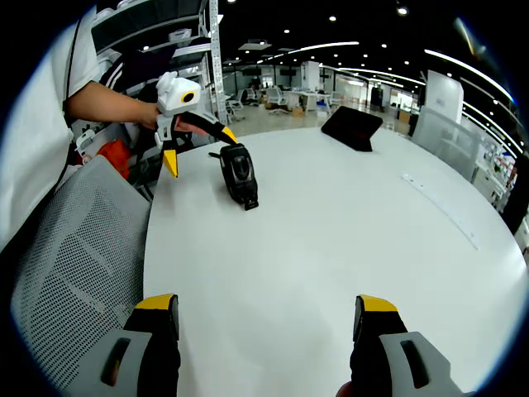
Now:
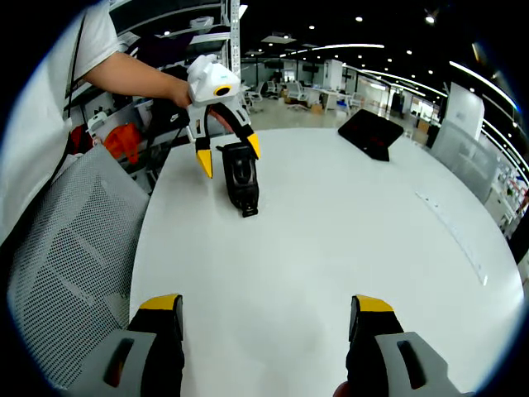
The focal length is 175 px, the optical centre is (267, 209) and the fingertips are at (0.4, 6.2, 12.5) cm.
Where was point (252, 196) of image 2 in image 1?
[251, 191]
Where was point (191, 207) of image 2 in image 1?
[192, 206]
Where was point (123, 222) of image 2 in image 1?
[128, 230]
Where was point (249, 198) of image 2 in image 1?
[249, 193]
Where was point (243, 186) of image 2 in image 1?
[242, 182]
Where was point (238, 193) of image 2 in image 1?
[238, 188]
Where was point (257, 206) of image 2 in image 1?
[257, 199]
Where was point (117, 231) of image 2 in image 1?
[123, 239]
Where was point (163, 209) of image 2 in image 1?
[166, 213]
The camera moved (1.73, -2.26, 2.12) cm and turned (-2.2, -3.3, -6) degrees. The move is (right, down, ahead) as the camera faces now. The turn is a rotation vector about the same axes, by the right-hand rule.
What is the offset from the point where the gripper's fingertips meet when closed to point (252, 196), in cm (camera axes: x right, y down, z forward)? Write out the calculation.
Same point in image 1: (251, 191)
Lens distortion: small
Corrected for the turn = (251, 191) rotated by (2.2, 3.3, 6) degrees = (263, 183)
Parallax in y = 183 - 196 = -13 px
Pixels from centre = 183 - 209 = -26 px
Depth = (focal length * move down - pixels from centre * move ahead) / parallax = (175 * (-2.26) - (-26) * 2.12) / (-13) = (-395.5 - (-55.12)) / (-13) = -340.38 / (-13) = 26.2 cm
Right of the camera = (x - centre x) * depth / focal length = (252 - 267) * 26.2 / 175 = -2.2 cm
Down from the camera = (y - centre y) * depth / focal length = (196 - 209) * 26.2 / 175 = -1.9 cm
Offset = (right, down, depth) - fingertips = (-2.2, -1.9, 26.2) - (0.4, 6.2, 12.5) = (-2.6, -8.1, 13.7) cm
Would the fingertips close on that exact spot? no
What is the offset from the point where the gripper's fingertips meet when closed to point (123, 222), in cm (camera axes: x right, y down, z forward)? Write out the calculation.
Same point in image 1: (128, 230)
Lens distortion: too large to triangulate
Depth ≈ 22.0 cm
Right of the camera ≈ -24.1 cm
Down from the camera ≈ 2.2 cm
Offset = (right, down, depth) - fingertips = (-24.1, 2.2, 22.0) - (0.4, 6.2, 12.5) = (-24.5, -4.0, 9.5) cm
Would the fingertips close on that exact spot? no
